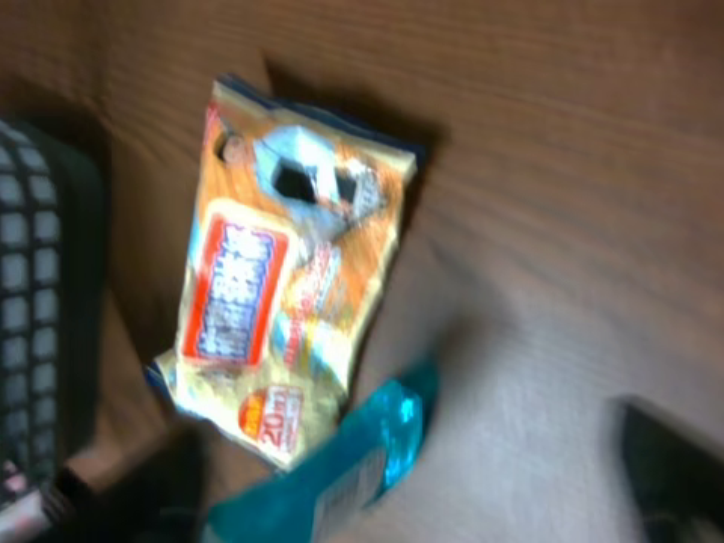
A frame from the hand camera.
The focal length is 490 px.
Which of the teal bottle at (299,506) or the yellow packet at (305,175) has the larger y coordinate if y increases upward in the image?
The yellow packet
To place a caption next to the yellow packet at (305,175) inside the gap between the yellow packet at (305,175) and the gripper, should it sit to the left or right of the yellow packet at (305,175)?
Right
